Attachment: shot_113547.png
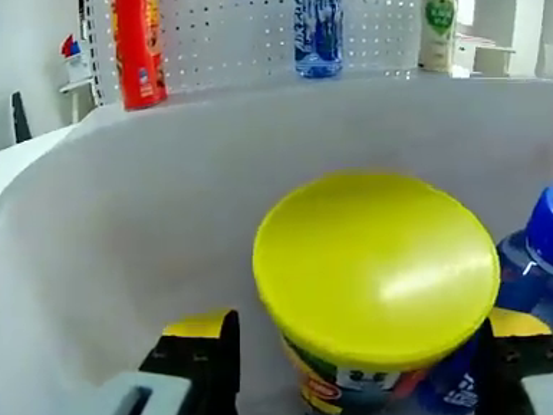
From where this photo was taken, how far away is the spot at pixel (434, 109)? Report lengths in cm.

Around 14.0 cm.

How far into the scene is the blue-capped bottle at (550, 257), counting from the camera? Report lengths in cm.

7.8 cm or so.

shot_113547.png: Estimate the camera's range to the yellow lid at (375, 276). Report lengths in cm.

Close to 7.0 cm.

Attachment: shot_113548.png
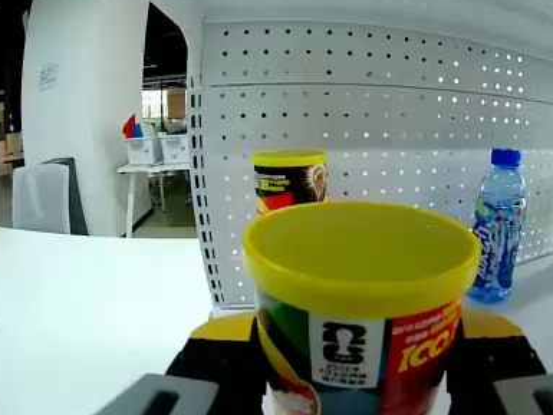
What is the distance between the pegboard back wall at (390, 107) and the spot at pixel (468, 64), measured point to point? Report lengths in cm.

Best guess: 13.5 cm.

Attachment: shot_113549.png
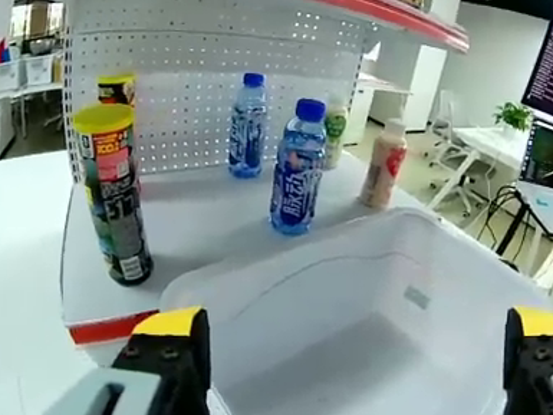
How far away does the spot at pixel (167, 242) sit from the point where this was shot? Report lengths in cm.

Close to 43.6 cm.

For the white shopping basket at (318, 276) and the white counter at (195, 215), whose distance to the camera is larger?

Farther: the white counter

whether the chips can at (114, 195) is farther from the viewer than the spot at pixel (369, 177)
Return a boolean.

false

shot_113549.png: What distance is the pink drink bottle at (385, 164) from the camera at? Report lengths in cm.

Around 52.1 cm.

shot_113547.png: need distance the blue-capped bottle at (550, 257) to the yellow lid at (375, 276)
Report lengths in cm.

About 7.8 cm apart.

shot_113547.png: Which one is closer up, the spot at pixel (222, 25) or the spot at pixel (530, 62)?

That's the spot at pixel (222, 25).

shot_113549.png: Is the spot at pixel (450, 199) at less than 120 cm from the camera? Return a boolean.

false

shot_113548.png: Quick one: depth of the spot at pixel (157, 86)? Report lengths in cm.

Somewhere near 478.6 cm.

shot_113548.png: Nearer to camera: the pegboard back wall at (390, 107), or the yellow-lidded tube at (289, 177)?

It's the yellow-lidded tube.

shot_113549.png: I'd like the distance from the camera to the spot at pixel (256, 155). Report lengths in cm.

Close to 60.5 cm.

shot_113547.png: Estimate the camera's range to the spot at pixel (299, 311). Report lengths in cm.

Its depth is about 6.7 cm.

